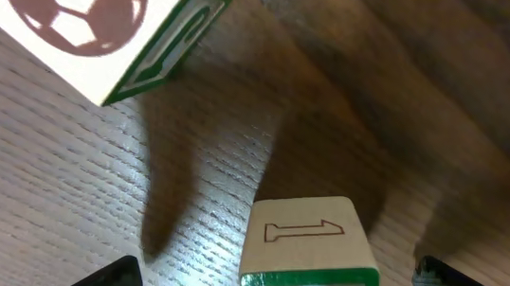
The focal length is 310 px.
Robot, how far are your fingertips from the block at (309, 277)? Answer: About 3.3cm.
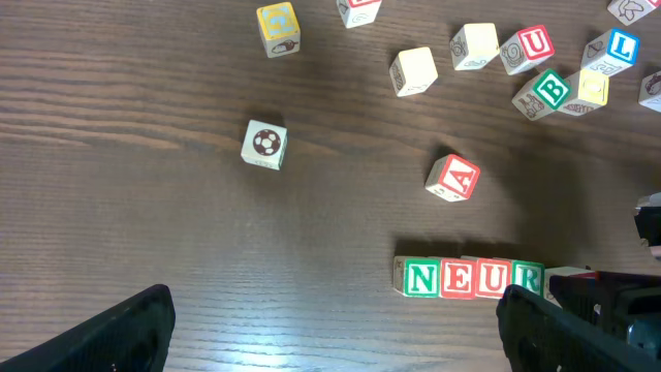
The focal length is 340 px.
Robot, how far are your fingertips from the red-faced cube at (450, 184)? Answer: About 21.0cm.
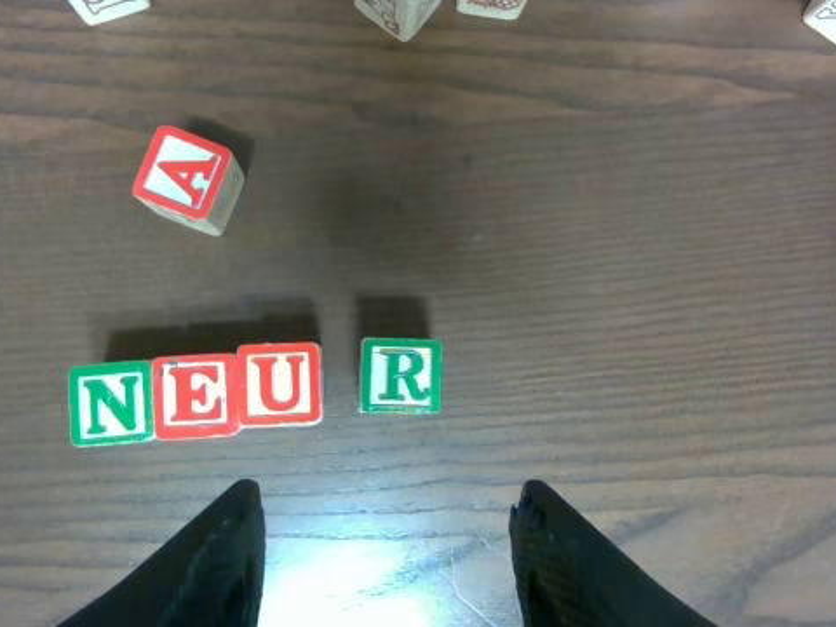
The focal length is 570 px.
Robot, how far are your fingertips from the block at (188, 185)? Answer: About 15.9cm.
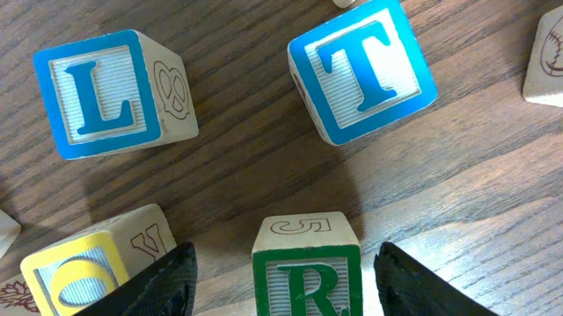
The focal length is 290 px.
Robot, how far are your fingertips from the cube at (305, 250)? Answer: About 2.1cm.
